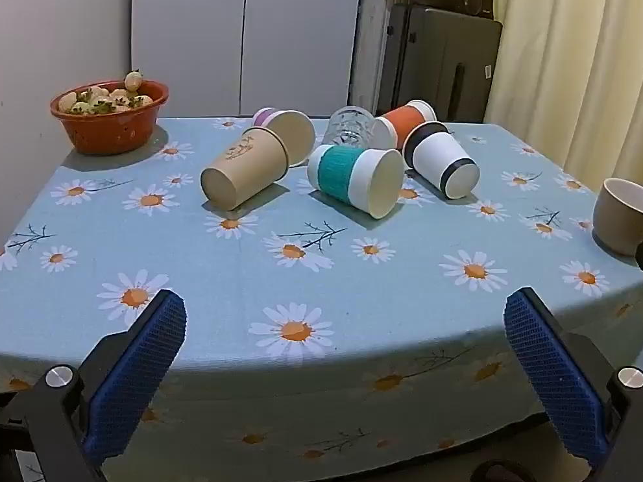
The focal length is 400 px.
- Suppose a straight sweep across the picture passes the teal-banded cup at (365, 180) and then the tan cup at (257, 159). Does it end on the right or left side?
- Left
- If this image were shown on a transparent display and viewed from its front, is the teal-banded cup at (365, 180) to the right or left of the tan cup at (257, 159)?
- Right
